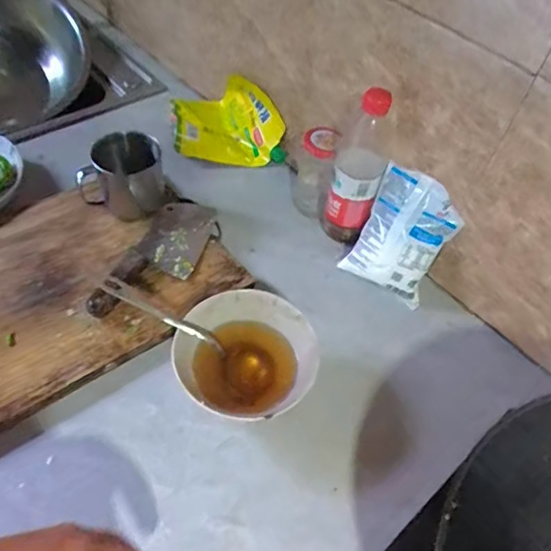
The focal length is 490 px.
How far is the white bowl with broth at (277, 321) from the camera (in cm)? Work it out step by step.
Edges: (171, 356), (319, 356)
Physical span: about 16.3 cm
Span in the image = 319 - 171 = 148 px
Distance = focal length * physical span / span in the image = 490 * 16.3 / 148 = 54.0 cm
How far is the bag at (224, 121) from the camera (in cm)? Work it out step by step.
Edges: (173, 126), (286, 126)
Physical span: about 17.9 cm
Span in the image = 286 - 173 = 113 px
Distance = focal length * physical span / span in the image = 490 * 17.9 / 113 = 77.6 cm
